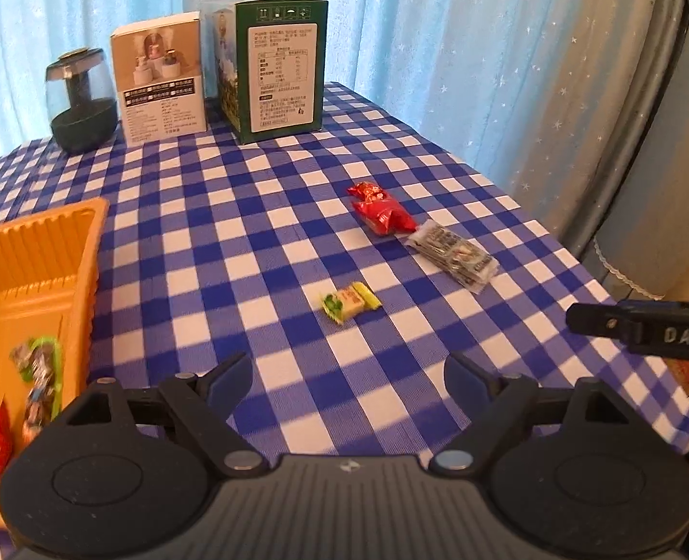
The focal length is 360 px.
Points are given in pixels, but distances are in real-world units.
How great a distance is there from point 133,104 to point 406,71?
0.62m

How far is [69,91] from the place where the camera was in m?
0.39

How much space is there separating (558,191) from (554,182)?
3.4 centimetres

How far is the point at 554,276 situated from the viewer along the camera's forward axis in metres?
0.34

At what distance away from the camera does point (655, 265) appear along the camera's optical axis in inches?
34.40

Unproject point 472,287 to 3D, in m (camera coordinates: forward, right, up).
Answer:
(0.316, 0.117, -0.007)

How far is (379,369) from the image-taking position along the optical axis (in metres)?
0.26

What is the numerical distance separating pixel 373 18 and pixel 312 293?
0.71m

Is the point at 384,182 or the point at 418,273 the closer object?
the point at 418,273

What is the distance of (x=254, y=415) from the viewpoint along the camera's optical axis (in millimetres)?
225

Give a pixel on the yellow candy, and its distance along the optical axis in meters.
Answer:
[350, 302], 0.286 meters

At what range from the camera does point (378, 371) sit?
0.846ft

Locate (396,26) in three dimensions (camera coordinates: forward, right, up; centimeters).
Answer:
(67.4, 11.8, 58.3)

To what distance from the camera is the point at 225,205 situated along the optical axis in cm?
37.0

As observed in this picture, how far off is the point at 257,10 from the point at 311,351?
39.5 centimetres

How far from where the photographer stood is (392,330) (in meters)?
0.28

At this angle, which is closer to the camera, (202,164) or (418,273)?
(418,273)
